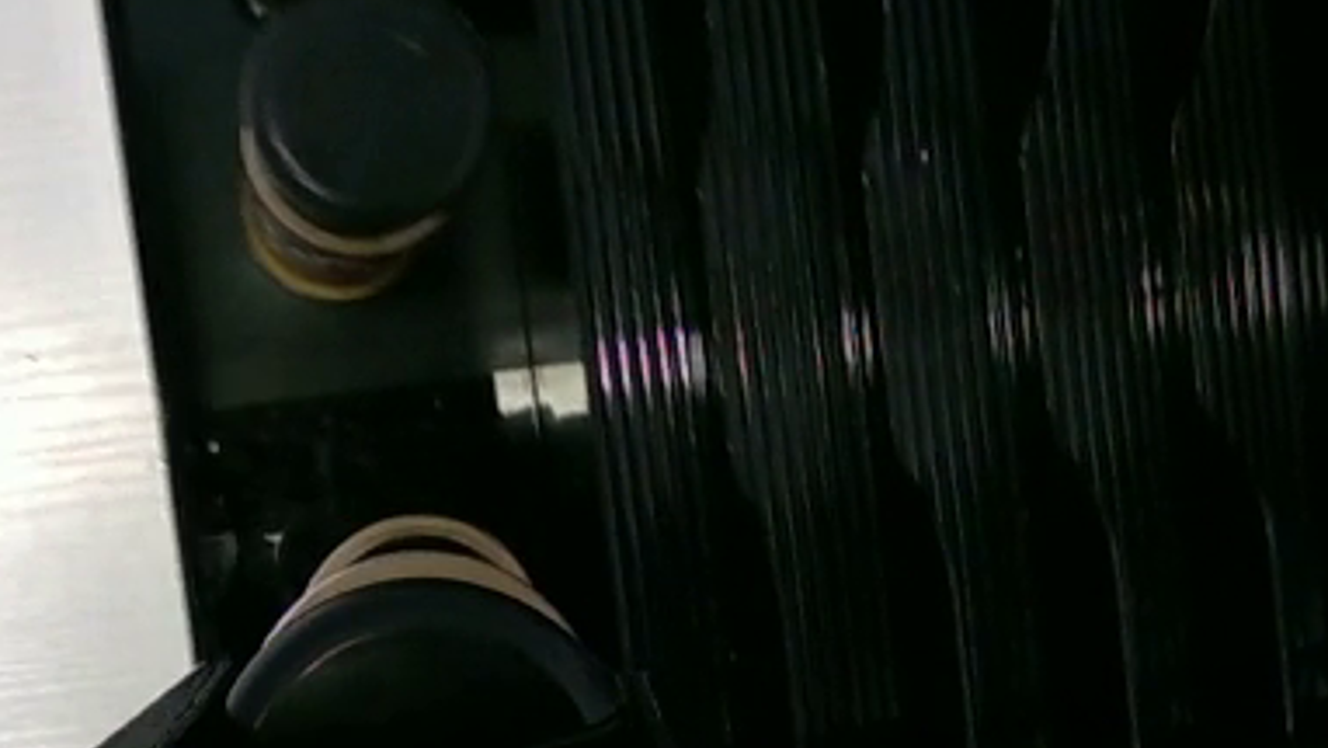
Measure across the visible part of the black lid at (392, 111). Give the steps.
Physical size ~ 3.7 cm
Edges: (245, 111), (488, 111)
Size in the image = 488 - 245 = 243 px
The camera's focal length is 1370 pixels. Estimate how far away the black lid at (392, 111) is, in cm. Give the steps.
Depth = focal length * physical size / size in the image = 1370 * 3.7 / 243 = 20.9 cm
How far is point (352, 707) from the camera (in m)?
0.124
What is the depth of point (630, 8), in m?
0.316
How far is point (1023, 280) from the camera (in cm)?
33.6
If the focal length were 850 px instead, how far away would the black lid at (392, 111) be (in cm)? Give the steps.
Depth = focal length * physical size / size in the image = 850 * 3.7 / 243 = 12.9 cm
